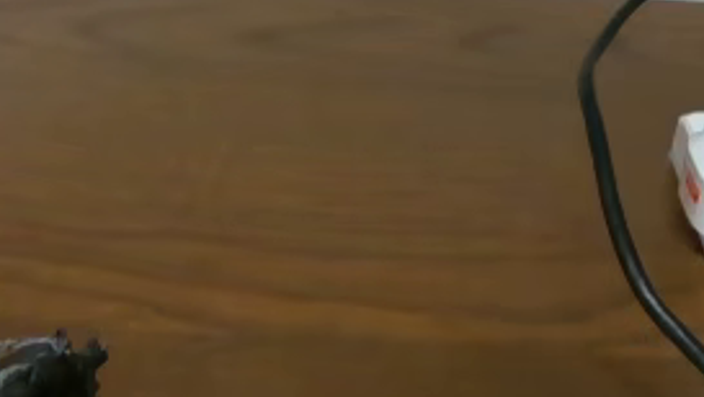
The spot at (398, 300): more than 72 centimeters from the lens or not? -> no
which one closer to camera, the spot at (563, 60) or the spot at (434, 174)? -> spot at (434, 174)
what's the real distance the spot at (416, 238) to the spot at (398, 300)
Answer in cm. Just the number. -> 4
